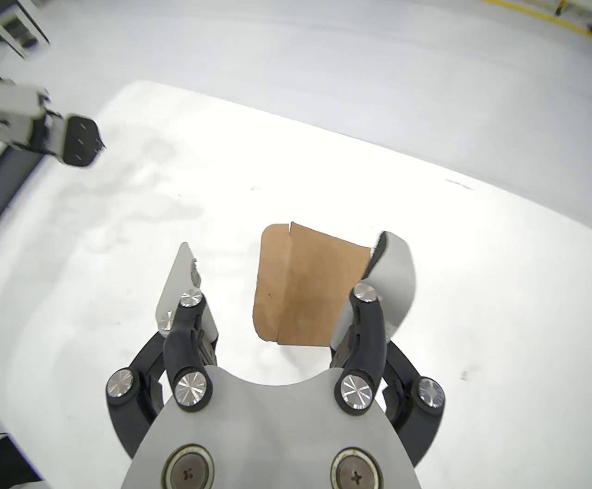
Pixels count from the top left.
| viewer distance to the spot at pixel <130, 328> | 0.280 metres |
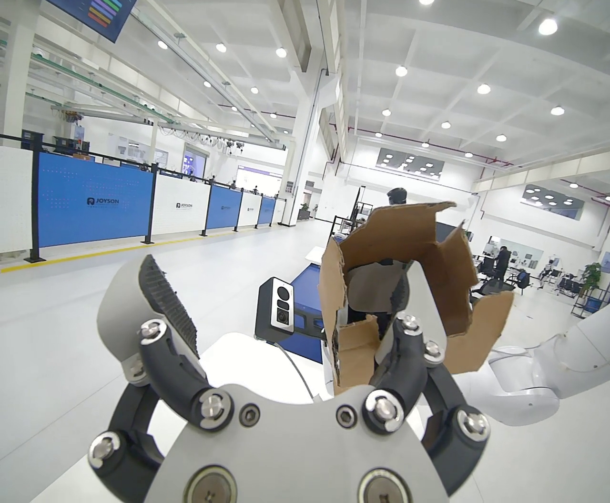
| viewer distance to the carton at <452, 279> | 0.135 metres |
